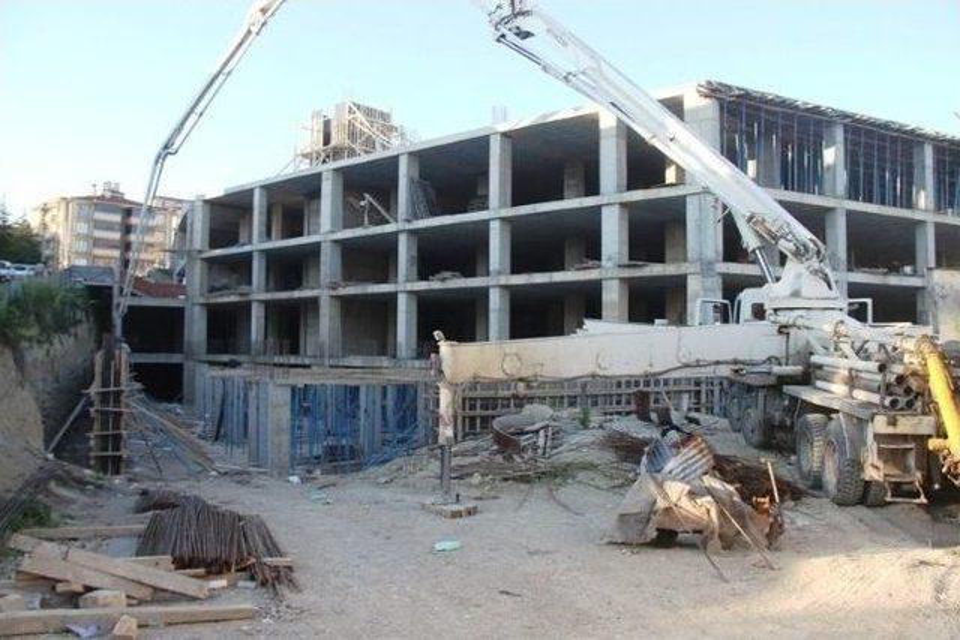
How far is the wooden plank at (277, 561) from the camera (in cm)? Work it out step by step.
Edges: (262, 561), (293, 561)
Actual span ≈ 30.1 cm
Apparent span = 293 - 262 = 31 px
Focal length ≈ 850 px
Depth = focal length · actual span / apparent span = 850 · 30.1 / 31 = 825.3 cm
